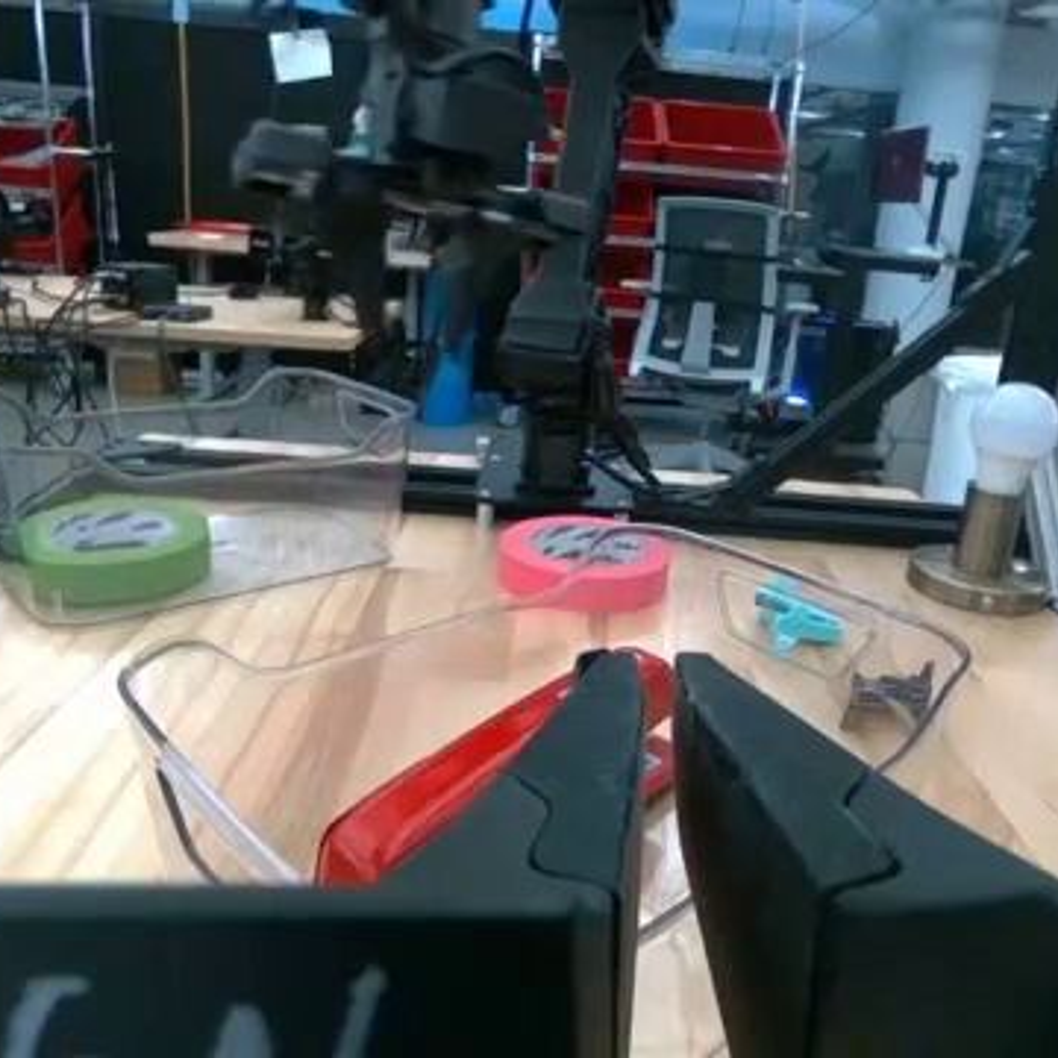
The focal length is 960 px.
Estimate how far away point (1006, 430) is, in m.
0.642
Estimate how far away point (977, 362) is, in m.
0.766
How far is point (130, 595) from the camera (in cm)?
54.1
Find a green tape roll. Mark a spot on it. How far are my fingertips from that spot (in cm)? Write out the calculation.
Where the fingertips would meet: pixel (663, 704), depth ≈ 11.0 cm
Green tape roll: pixel (113, 548), depth ≈ 54.8 cm
Ahead = object depth − fingertip depth = 54.8 − 11.0 = 43.8 cm
Right of the fingertips ≈ -27.7 cm
Down from the fingertips ≈ -1.3 cm
Straight-line distance = √(ahead² + right² + down²) = √(43.8² + (-27.7)² + (-1.3)²) = 51.8 cm
